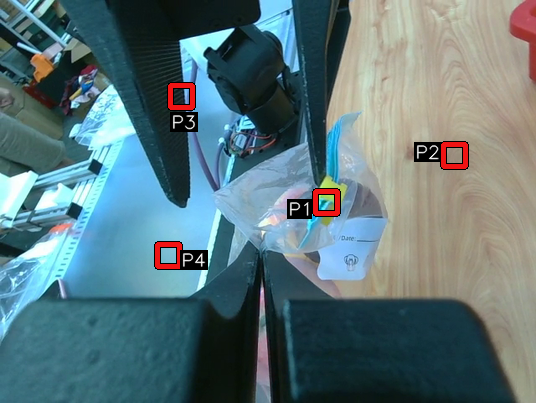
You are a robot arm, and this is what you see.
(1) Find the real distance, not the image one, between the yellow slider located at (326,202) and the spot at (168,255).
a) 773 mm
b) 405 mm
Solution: b) 405 mm
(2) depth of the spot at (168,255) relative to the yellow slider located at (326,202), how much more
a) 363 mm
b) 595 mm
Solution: a) 363 mm
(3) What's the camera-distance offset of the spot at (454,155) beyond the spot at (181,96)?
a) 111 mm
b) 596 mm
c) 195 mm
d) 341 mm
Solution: c) 195 mm
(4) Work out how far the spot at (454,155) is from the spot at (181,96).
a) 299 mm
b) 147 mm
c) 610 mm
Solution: a) 299 mm
